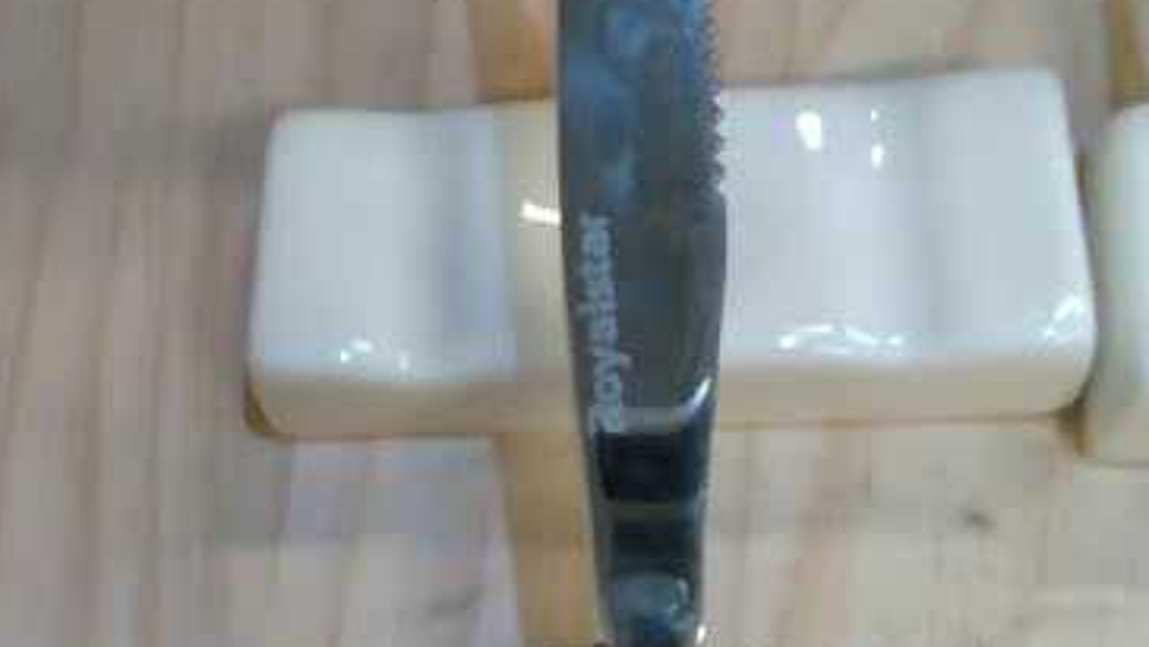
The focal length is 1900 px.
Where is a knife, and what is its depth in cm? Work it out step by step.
Pixel: (642, 146)
Endpoints: (564, 216), (722, 209)
Span in pixels = sqrt((722 - 564)^2 + (216 - 209)^2) = 158 px
True span ≈ 1.3 cm
Depth = focal length * true span / span in pixels = 1900 * 1.3 / 158 = 15.6 cm
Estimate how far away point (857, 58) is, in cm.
26.7
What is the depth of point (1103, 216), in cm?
23.7
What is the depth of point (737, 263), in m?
0.241
